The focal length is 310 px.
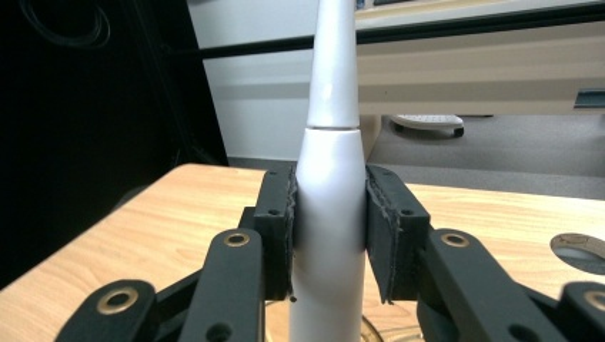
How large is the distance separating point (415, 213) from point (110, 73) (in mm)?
1461

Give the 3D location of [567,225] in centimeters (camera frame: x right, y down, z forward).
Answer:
(25.6, 5.3, 29.7)

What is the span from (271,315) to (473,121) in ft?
6.656

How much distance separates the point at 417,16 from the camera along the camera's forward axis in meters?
1.067

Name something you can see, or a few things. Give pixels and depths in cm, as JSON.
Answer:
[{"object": "toothbrush", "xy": [333, 86], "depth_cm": 9.4}]

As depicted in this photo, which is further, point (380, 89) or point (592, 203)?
point (380, 89)

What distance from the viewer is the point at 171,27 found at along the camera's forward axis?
122.7 centimetres

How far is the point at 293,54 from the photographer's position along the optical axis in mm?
1356

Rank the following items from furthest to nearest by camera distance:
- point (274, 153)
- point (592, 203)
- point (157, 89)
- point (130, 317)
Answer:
point (274, 153), point (157, 89), point (592, 203), point (130, 317)

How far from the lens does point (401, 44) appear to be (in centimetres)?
119.5

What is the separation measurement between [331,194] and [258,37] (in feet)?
4.664

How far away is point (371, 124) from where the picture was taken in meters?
1.754

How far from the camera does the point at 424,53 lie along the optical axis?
118.3cm

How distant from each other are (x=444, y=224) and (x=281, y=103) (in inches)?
49.56

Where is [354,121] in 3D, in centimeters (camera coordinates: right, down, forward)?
(1.6, -1.5, 9.5)

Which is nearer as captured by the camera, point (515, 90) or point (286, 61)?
point (515, 90)

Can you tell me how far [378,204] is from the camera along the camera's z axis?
8.6 cm

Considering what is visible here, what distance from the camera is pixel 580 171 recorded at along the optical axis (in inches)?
52.89
